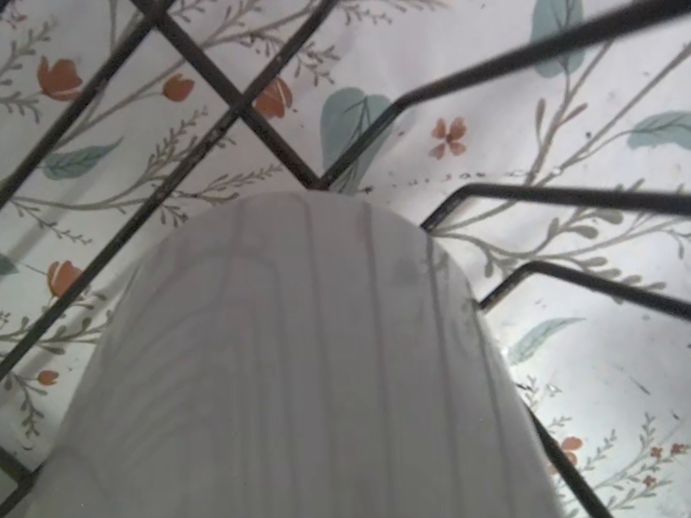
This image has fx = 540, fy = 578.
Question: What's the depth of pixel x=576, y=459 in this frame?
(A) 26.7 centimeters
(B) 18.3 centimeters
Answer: (B) 18.3 centimeters

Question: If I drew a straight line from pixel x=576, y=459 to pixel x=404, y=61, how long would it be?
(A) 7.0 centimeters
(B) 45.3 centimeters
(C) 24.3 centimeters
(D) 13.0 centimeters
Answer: (D) 13.0 centimeters

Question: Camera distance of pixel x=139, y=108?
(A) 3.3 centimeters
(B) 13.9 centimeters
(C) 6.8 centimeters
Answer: (B) 13.9 centimeters

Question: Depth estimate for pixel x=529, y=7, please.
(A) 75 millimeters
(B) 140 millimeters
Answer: (B) 140 millimeters

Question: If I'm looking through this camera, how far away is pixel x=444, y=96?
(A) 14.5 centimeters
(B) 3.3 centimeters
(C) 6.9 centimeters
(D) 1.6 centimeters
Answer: (A) 14.5 centimeters

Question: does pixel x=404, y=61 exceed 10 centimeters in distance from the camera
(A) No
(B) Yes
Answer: (B) Yes

